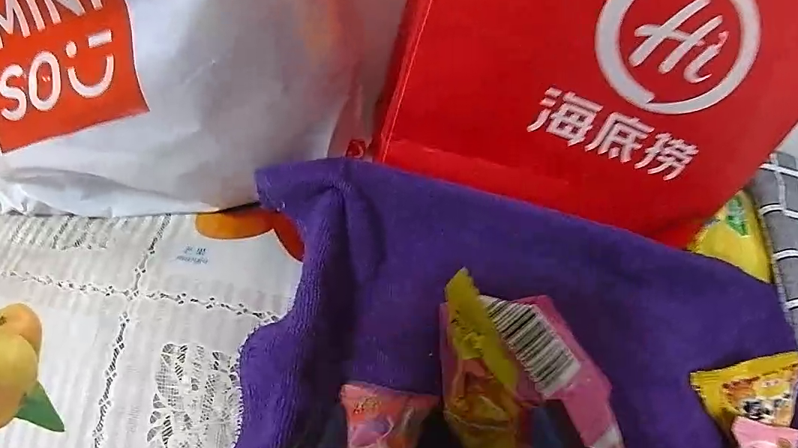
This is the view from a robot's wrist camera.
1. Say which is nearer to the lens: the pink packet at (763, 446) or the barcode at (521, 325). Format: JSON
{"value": "barcode"}
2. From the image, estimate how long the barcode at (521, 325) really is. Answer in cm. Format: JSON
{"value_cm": 3.2}
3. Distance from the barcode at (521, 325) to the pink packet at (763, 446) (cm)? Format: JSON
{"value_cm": 17.4}
